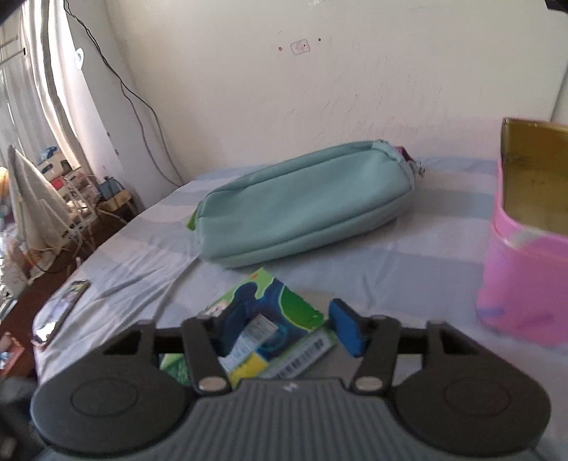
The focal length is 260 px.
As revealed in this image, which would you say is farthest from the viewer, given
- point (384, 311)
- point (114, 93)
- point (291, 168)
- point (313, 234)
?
point (114, 93)

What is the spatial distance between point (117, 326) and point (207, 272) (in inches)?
5.26

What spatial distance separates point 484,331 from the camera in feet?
0.41

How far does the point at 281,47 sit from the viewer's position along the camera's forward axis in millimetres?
353

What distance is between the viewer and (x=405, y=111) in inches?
12.90

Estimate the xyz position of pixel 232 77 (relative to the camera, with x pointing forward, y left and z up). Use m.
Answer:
(0.439, 0.116, 0.339)

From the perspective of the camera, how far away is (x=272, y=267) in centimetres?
24.9

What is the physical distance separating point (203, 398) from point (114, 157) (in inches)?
31.52

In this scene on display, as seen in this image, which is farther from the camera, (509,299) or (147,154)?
(147,154)

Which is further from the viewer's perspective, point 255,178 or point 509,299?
point 255,178

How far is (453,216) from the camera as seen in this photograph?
0.22 m

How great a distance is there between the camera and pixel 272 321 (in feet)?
0.43

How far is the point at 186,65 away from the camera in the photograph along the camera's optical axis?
1.521ft

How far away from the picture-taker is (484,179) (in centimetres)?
25.6

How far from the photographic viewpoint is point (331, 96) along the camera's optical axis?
1.231 ft

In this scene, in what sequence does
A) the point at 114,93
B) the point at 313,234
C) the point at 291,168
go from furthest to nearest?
the point at 114,93 → the point at 291,168 → the point at 313,234

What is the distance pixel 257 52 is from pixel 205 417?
0.51 m

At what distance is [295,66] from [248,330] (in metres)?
0.42

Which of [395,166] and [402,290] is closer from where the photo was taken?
[402,290]

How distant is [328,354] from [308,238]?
103 mm

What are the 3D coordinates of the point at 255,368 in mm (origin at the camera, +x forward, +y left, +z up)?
(121, 17, -61)

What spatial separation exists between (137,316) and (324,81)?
429mm

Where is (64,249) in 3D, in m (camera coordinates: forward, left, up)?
(0.620, 0.739, -0.009)
